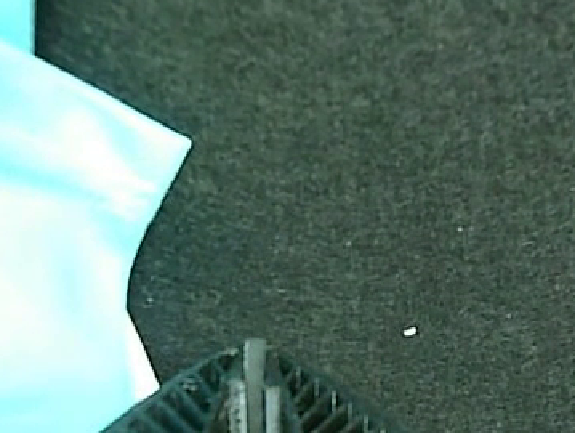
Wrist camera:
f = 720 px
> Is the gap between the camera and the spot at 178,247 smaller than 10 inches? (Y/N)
Y
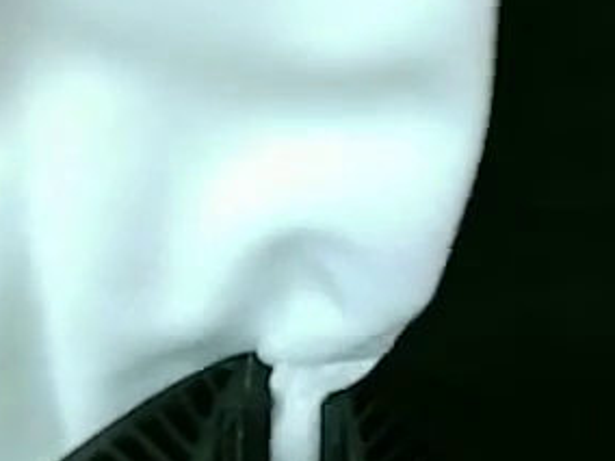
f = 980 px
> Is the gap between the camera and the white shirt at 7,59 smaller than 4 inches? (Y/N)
N
